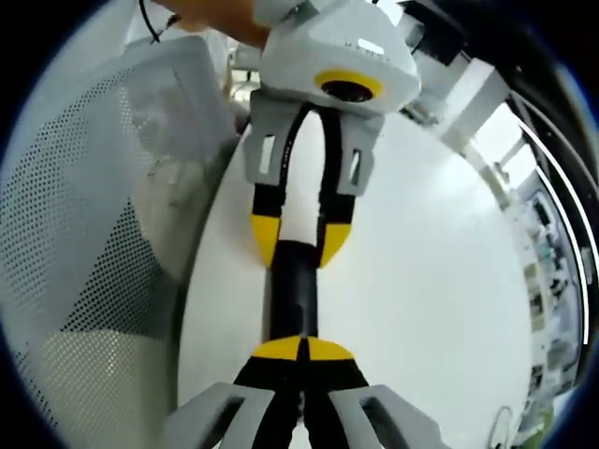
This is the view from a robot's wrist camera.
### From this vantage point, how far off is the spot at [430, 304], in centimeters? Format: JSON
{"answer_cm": 20.2}

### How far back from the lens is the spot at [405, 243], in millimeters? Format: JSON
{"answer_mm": 235}

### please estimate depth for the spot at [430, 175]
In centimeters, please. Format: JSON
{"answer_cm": 37.5}

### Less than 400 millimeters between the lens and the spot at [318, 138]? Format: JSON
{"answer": true}

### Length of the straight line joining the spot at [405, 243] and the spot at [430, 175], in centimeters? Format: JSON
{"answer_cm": 26.6}

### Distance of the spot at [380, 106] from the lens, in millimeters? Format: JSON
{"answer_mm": 81}

